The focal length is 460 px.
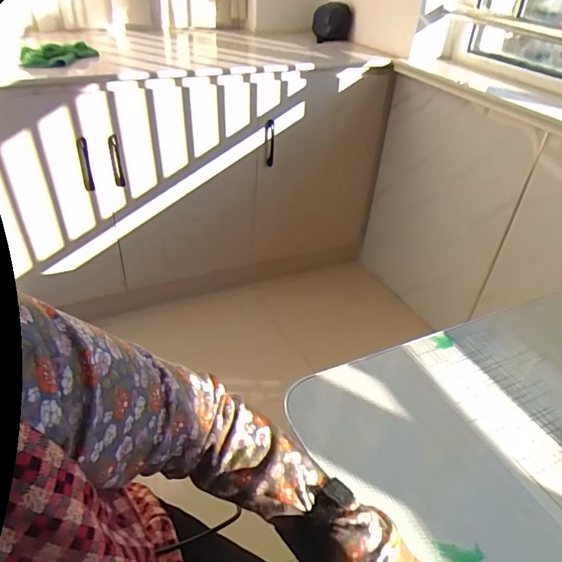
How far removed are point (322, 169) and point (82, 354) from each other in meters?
1.28

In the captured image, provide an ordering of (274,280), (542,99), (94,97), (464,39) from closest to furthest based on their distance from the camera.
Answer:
(94,97) < (542,99) < (464,39) < (274,280)

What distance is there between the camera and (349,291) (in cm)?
149.0

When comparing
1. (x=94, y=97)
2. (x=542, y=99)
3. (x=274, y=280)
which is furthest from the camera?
(x=274, y=280)

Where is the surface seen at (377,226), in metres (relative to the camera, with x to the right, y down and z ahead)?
(0.326, -0.182, 1.537)

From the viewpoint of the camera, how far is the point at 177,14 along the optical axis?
1.39 meters

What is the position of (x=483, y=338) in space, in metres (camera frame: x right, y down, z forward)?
(0.311, 0.089, 0.702)

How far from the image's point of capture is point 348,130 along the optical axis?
139.8cm

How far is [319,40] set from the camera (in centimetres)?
146.5

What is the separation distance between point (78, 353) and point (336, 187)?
4.382 feet

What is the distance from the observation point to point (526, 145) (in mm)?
1035

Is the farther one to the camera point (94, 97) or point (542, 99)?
point (542, 99)

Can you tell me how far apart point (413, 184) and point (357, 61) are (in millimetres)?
397

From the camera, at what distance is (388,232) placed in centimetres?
149.9

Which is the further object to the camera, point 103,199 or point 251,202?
point 251,202

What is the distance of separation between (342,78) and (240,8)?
46.4 cm

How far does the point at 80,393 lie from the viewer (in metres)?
0.26

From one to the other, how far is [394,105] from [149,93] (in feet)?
2.40

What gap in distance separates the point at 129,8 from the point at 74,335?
53.85 inches

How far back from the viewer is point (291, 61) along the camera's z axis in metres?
1.18

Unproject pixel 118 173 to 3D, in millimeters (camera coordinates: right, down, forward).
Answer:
(-402, -266, 1125)

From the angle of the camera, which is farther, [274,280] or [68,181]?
[274,280]

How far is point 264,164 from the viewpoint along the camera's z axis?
1.33m
